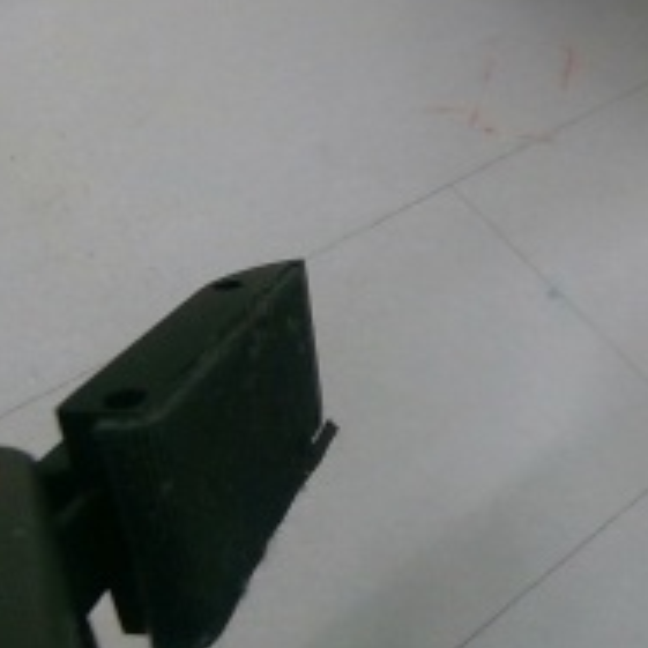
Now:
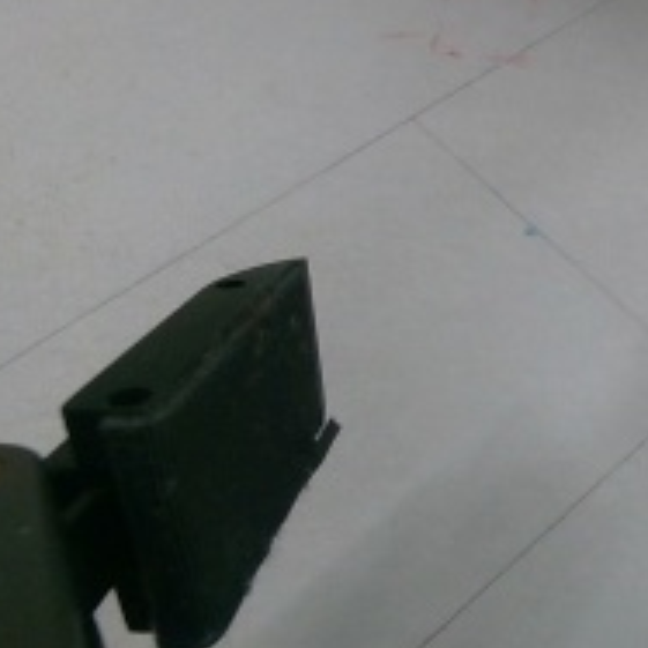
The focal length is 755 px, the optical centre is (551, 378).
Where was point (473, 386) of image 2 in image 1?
[495, 429]
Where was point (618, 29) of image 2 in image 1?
[638, 118]
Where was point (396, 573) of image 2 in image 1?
[419, 595]
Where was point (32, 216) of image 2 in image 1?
[102, 250]
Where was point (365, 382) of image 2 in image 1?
[398, 420]
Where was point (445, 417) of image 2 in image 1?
[469, 456]
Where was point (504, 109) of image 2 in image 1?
[533, 182]
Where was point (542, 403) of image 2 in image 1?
[558, 449]
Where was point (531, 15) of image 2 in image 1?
[561, 100]
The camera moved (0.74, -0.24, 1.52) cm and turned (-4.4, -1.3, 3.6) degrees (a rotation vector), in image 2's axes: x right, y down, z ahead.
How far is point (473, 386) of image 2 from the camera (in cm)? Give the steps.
Same point in image 1: (495, 429)
Lens distortion: small
Corrected for the turn = (495, 429) rotated by (4.4, 1.3, -3.6) degrees = (514, 374)
Parallax in x = 514 - 473 = 41 px
Pixels from centre = 514 - 551 = -37 px
Depth = (focal length · move right - pixels from centre · move ahead) / parallax = (755 · 0.74 - (-37) · 1.52) / 41 = (558.7 - (-56.24)) / 41 = 614.94 / 41 = 15.0 cm
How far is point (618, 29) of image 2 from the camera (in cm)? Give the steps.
Same point in image 1: (638, 118)
Lens distortion: small
Corrected for the turn = (638, 118) rotated by (4.4, 1.3, -3.6) degrees = (639, 45)
Parallax in x = 639 - 618 = 21 px
Pixels from centre = 639 - 551 = 88 px
Depth = (focal length · move right - pixels from centre · move ahead) / parallax = (755 · 0.74 - 88 · 1.52) / 21 = (558.7 - 133.76) / 21 = 424.94 / 21 = 20.2 cm
